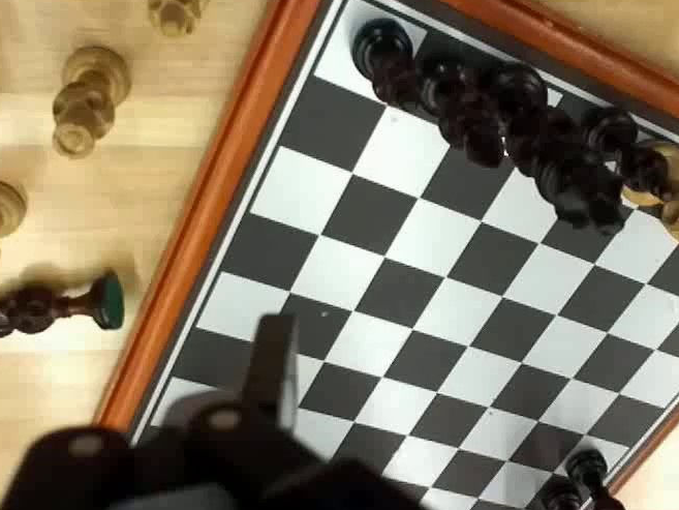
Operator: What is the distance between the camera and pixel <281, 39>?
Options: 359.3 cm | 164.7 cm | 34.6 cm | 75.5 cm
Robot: 34.6 cm
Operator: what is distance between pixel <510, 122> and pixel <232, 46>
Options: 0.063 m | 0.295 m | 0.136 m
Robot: 0.136 m
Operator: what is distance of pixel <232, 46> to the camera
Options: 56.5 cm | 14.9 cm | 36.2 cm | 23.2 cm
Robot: 36.2 cm
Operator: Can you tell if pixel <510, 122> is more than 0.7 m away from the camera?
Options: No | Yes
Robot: No
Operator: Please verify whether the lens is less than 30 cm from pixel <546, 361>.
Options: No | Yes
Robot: No
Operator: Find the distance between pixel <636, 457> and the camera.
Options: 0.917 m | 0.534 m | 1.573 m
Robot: 0.534 m
